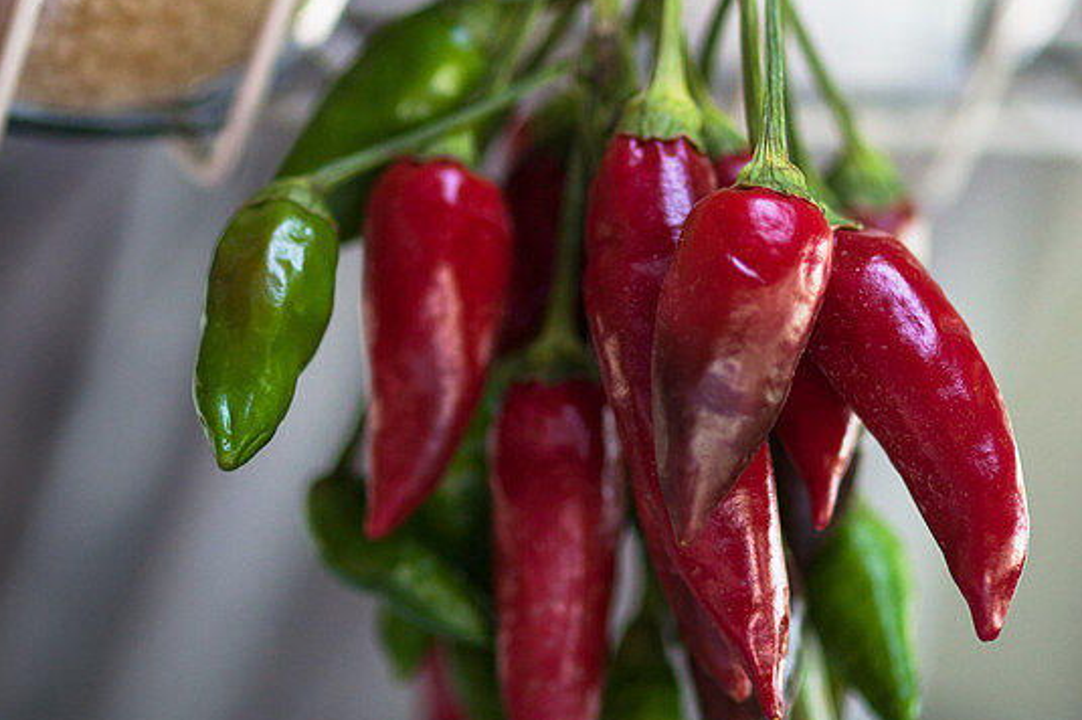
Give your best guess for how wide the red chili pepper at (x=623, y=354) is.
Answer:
1.3 centimeters
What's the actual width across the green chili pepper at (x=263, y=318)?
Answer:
1.1 centimeters
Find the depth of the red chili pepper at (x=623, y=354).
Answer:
26.6 centimeters
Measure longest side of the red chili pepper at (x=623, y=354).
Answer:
5.3 centimeters
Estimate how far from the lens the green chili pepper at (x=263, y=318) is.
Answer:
27.3 centimeters
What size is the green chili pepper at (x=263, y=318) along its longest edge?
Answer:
2.7 centimeters
